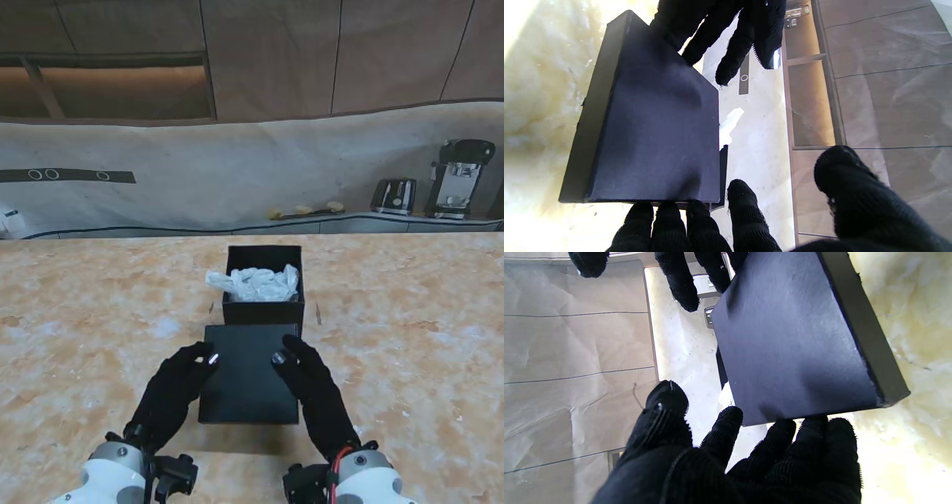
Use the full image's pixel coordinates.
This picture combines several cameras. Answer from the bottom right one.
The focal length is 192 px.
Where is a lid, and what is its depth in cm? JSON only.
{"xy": [794, 342], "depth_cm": 13.3}
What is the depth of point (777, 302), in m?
0.138
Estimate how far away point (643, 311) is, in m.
0.701
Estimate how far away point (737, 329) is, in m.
0.188
